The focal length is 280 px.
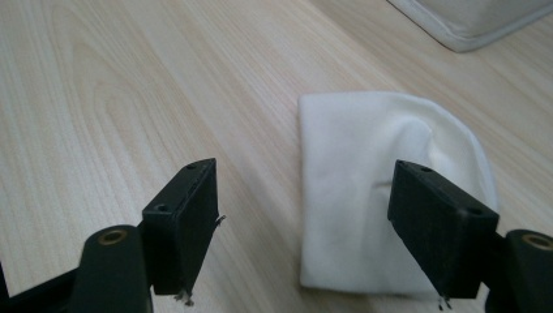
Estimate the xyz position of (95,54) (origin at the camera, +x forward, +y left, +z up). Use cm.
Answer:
(16.8, 10.7, 6.2)

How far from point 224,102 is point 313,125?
0.164 feet

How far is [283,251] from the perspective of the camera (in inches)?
4.71

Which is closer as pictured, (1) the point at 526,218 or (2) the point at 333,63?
(1) the point at 526,218

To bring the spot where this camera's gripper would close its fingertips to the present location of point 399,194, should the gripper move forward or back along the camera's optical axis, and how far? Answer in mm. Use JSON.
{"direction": "back", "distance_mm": 24}

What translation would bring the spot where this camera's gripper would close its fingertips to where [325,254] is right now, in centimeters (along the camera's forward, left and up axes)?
(0.3, -1.1, -3.2)

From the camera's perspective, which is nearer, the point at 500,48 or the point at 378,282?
the point at 378,282

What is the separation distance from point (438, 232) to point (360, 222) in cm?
5.1

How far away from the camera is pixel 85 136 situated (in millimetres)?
146

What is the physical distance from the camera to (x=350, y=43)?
0.163 meters

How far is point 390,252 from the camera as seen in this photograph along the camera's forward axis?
0.113m

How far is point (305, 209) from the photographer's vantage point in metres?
0.123

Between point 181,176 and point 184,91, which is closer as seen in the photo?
point 181,176

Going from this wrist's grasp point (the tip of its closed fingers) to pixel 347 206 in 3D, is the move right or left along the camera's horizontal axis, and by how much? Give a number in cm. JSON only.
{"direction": "right", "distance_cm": 2.2}

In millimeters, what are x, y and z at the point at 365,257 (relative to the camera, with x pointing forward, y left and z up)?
(114, -36, -40)

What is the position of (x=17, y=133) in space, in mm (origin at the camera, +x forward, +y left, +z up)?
(149, 136, 13)

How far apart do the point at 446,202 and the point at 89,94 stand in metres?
0.176

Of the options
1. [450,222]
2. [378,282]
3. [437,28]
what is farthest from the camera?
[437,28]

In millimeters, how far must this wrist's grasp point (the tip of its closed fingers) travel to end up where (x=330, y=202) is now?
22

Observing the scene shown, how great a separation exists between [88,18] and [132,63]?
0.175 ft

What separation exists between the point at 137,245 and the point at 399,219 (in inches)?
2.92

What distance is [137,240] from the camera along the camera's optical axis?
0.062 meters

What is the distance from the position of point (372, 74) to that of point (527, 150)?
0.081m

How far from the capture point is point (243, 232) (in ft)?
0.405

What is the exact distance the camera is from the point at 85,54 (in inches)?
6.63

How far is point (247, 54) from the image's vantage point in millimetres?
163

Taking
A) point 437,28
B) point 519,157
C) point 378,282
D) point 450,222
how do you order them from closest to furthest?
point 450,222, point 378,282, point 519,157, point 437,28
